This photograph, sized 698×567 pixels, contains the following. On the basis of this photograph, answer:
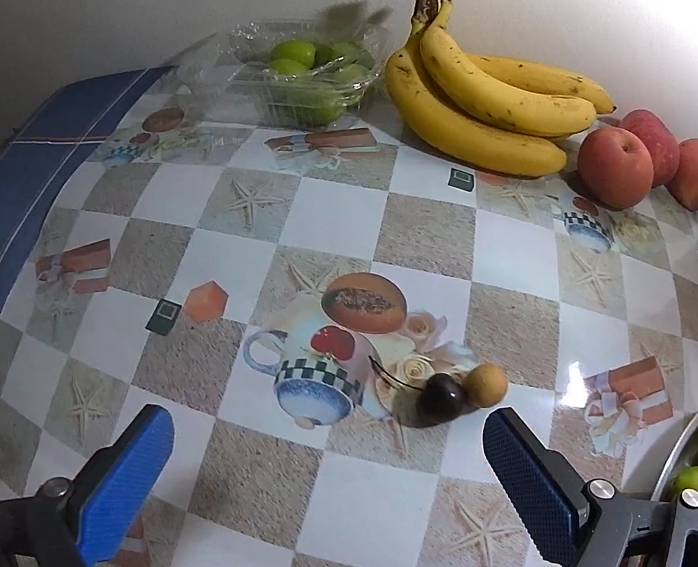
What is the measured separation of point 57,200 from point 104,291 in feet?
0.47

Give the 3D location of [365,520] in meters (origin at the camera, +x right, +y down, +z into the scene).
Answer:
(0.011, 0.129, 0.174)

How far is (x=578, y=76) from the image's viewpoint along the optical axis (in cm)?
25.8

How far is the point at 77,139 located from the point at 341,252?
0.37m

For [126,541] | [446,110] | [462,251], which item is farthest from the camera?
[446,110]

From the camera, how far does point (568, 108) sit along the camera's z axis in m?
0.24

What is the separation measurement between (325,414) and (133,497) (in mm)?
140

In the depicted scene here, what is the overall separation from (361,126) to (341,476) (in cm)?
28.4

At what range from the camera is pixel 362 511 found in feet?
0.58

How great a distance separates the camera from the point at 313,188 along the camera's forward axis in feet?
0.92

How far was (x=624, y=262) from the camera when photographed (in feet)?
0.81

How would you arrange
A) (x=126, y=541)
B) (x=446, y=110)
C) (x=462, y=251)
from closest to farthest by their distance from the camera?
(x=126, y=541) < (x=462, y=251) < (x=446, y=110)

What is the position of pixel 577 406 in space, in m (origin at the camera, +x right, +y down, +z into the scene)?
(0.149, 0.077, 0.199)

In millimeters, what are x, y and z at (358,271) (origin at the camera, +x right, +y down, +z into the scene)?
(6, -8, 245)

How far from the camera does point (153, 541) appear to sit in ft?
0.53

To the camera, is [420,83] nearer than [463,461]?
No

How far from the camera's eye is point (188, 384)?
21.1 centimetres

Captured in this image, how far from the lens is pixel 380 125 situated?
0.32 m

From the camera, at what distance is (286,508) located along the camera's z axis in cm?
17.7

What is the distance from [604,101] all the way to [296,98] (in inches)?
11.31

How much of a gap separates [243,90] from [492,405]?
31.4cm

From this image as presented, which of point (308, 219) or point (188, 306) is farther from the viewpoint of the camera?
point (308, 219)

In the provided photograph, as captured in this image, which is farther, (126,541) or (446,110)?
(446,110)
